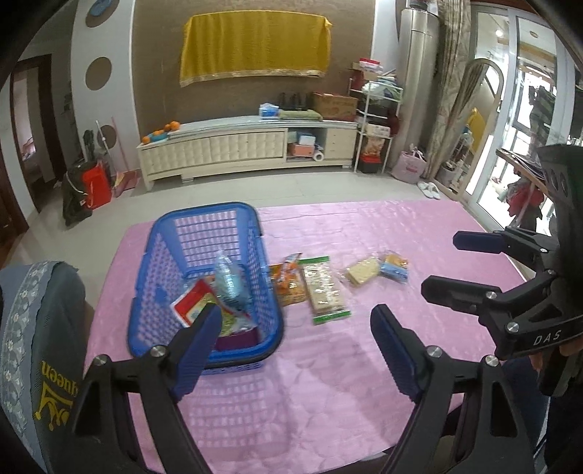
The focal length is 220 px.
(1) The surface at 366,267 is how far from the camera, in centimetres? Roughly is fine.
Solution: 41 centimetres
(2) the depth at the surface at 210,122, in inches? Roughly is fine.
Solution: 54 inches
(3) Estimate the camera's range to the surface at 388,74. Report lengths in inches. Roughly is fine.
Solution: 53 inches
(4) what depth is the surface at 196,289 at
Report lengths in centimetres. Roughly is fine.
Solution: 31 centimetres
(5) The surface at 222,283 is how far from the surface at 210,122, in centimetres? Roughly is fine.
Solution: 152 centimetres
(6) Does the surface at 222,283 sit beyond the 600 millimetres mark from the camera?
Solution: no
